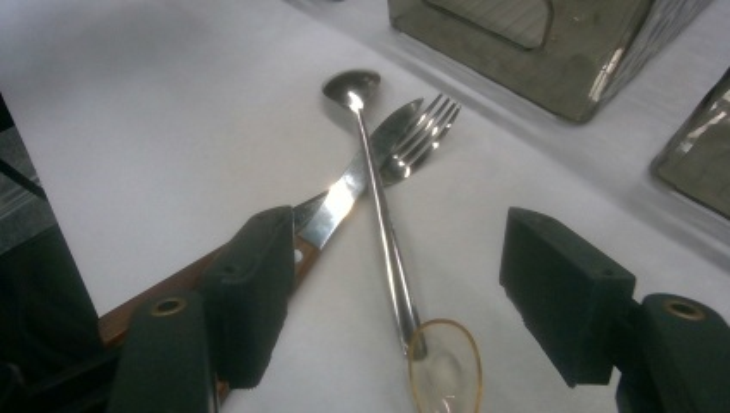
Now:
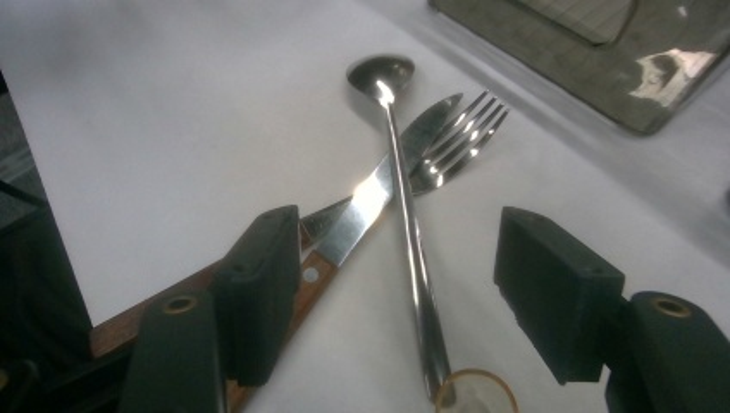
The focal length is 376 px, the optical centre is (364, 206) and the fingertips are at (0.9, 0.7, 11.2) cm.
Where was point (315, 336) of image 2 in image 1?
[300, 318]
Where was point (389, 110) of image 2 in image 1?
[360, 115]
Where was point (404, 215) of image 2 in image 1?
[376, 203]
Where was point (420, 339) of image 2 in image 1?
[396, 311]
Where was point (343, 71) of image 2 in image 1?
[319, 85]
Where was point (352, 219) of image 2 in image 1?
[330, 208]
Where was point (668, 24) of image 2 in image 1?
[578, 28]
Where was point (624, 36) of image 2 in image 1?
[547, 41]
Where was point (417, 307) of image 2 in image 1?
[391, 281]
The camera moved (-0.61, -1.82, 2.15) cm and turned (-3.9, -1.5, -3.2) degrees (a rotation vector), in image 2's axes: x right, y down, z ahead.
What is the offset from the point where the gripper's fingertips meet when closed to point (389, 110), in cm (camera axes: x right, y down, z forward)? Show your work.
Match in image 1: (360, 115)
Lens distortion: small
With the camera's turn undone = (360, 115) rotated by (3.9, 1.5, 3.2) degrees = (376, 88)
Parallax in y = 88 - 110 = -22 px
Pixels from centre = 88 - 206 = -118 px
Depth = (focal length * move down - pixels from centre * move ahead) / parallax = (376 * (-1.82) - (-118) * 2.15) / (-22) = (-684.32 - (-253.7)) / (-22) = -430.62 / (-22) = 19.6 cm
Right of the camera = (x - centre x) * depth / focal length = (389 - 364) * 19.6 / 376 = 1.3 cm
Down from the camera = (y - centre y) * depth / focal length = (110 - 206) * 19.6 / 376 = -5.0 cm
From the fingertips = (right, down, depth) - fingertips = (1.3, -5.0, 19.6) - (0.9, 0.7, 11.2) = (0.4, -5.7, 8.4) cm
Between the fingers? no
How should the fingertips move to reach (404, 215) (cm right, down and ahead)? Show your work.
Match in image 1: (376, 203)
Lens distortion: small
With the camera's turn undone = (376, 203) rotated by (3.9, 1.5, 3.2) degrees = (387, 178)
Parallax in y = 178 - 215 = -37 px
Pixels from centre = 178 - 206 = -28 px
Depth = (focal length * move down - pixels from centre * move ahead) / parallax = (376 * (-1.82) - (-28) * 2.15) / (-37) = (-684.32 - (-60.2)) / (-37) = -624.12 / (-37) = 16.9 cm
Right of the camera = (x - centre x) * depth / focal length = (404 - 364) * 16.9 / 376 = 1.8 cm
Down from the camera = (y - centre y) * depth / focal length = (215 - 206) * 16.9 / 376 = 0.4 cm
From the fingertips = (right, down, depth) - fingertips = (1.8, 0.4, 16.9) - (0.9, 0.7, 11.2) = (0.9, -0.3, 5.7) cm
Between the fingers? no
